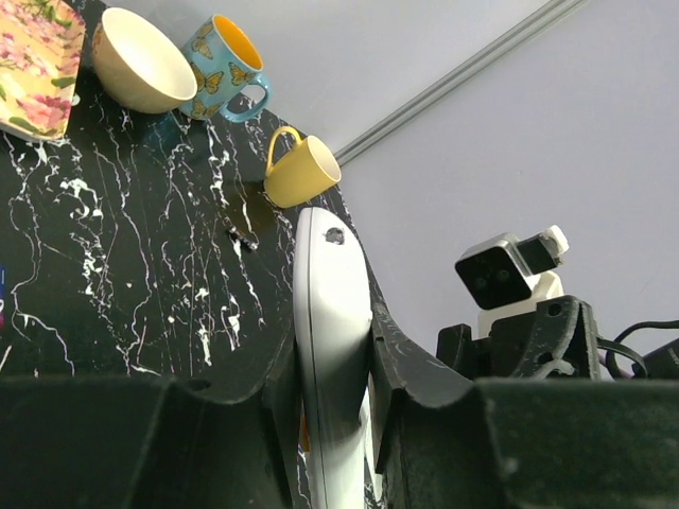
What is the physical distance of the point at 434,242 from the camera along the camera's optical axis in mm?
861

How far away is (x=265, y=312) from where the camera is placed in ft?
1.659

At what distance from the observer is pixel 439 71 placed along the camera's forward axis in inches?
34.46

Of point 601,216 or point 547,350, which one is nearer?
point 547,350

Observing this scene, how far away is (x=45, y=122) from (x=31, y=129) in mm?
19

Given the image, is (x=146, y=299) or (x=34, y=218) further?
(x=146, y=299)

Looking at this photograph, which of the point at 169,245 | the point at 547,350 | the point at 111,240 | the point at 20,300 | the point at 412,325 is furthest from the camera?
the point at 412,325

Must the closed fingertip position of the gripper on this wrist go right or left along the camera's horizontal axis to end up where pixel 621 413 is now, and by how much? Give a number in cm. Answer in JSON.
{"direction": "right", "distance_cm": 2.4}

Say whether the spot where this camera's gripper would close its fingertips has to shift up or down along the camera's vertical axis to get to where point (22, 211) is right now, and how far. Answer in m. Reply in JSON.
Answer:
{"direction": "up", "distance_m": 0.056}

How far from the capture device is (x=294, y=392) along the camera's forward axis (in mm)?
89

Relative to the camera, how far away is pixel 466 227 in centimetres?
83.3

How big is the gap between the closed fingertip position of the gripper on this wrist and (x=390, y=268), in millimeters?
758

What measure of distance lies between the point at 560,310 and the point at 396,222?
2.304ft

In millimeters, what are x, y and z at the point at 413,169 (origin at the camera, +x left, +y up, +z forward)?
(-159, 197, 915)

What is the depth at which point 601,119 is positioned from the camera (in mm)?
740

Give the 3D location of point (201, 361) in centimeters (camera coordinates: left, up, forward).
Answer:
(13.3, -9.8, 39.2)

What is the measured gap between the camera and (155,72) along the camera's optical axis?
19.28 inches

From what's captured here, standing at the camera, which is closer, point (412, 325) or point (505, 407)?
point (505, 407)

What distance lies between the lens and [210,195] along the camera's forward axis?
52.7 centimetres

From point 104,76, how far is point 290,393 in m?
0.477

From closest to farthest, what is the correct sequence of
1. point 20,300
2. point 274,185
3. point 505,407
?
point 505,407, point 20,300, point 274,185

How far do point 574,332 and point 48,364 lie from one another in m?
0.334

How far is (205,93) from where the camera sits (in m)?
0.538

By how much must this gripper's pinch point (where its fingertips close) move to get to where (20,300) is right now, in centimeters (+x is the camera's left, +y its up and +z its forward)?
(22.4, -1.1, 14.0)

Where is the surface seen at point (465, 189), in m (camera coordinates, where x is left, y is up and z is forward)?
(-0.254, 0.142, 0.846)

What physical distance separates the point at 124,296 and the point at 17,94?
203 millimetres

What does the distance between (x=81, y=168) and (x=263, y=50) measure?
416 mm
